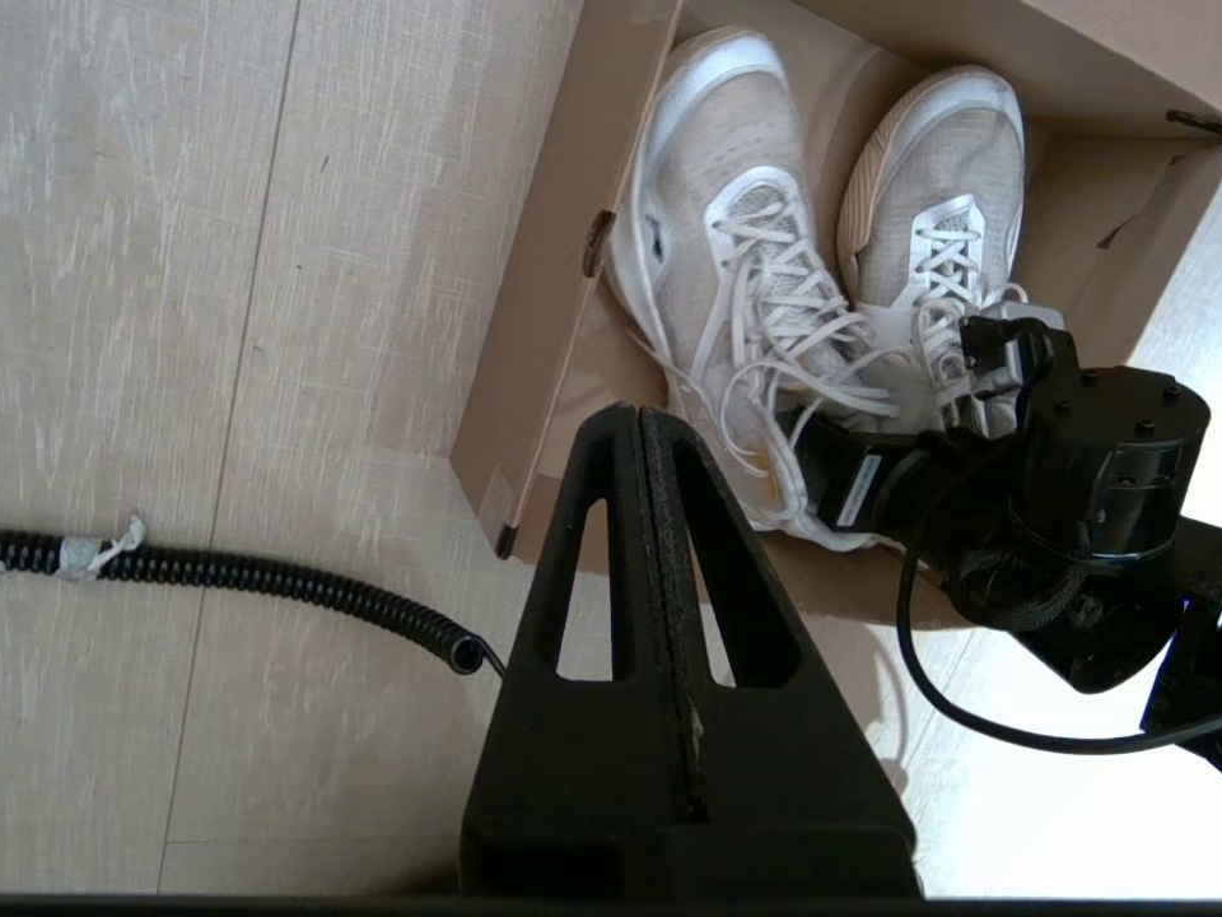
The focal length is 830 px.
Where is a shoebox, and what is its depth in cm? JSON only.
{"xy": [1150, 78], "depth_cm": 42.0}
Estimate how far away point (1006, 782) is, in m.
0.802
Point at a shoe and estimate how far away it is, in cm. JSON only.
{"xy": [724, 284], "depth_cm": 44.7}
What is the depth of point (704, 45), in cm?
42.3
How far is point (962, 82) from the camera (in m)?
0.451
